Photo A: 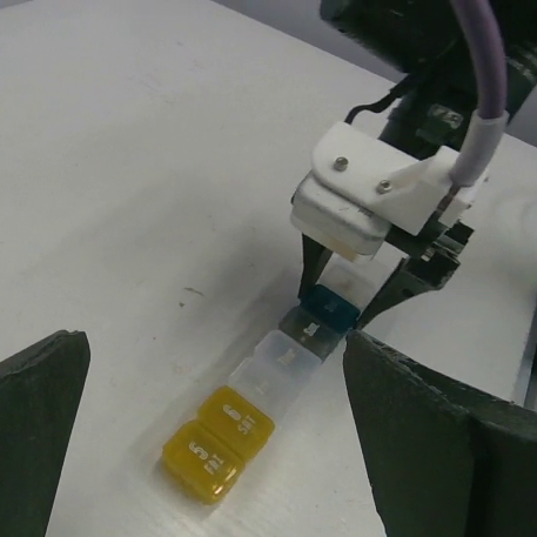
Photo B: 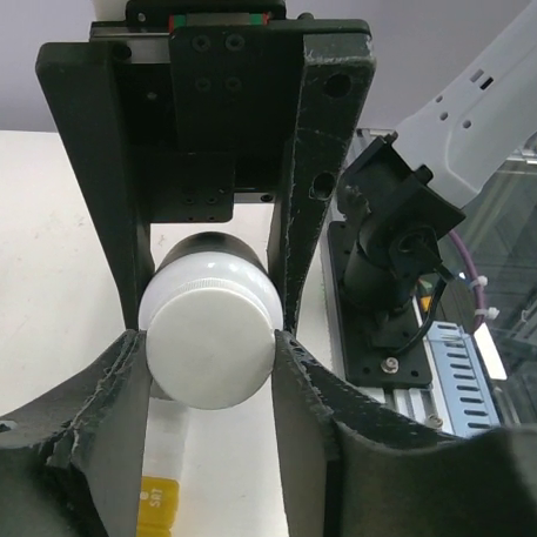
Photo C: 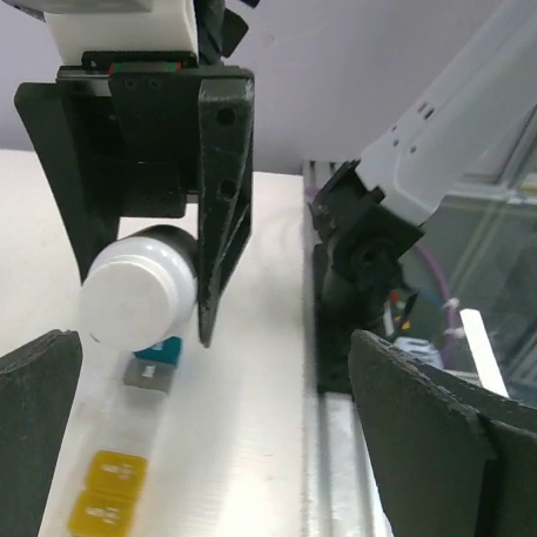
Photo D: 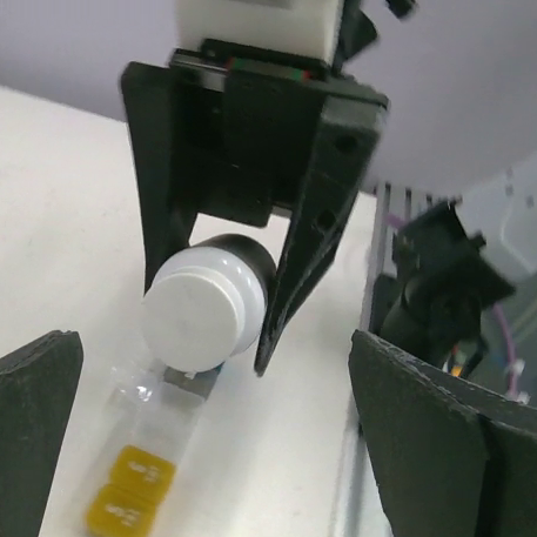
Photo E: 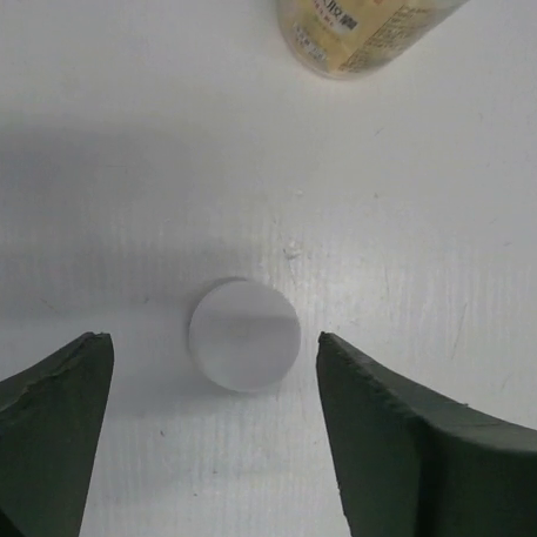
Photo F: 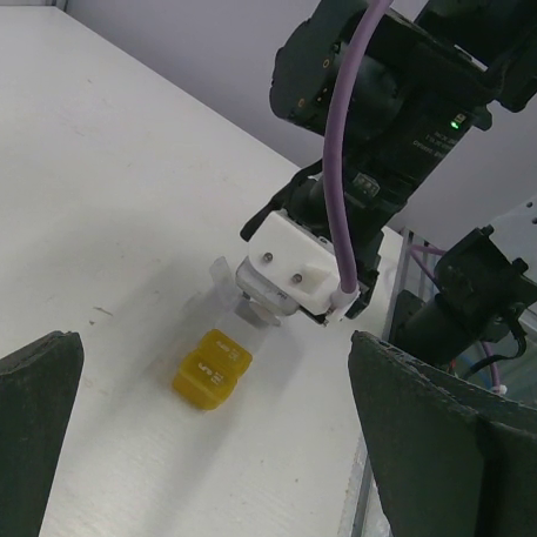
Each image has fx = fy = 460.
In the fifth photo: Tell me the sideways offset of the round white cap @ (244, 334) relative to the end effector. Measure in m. Right by 0.012 m.
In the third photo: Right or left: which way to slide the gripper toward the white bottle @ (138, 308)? Left.
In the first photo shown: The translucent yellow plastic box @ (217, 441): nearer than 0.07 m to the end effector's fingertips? No.
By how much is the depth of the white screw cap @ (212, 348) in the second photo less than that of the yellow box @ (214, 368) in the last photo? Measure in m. 0.201 m.
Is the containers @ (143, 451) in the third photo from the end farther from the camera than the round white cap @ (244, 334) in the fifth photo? Yes.
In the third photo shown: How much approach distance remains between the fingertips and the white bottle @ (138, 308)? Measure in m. 0.030 m.
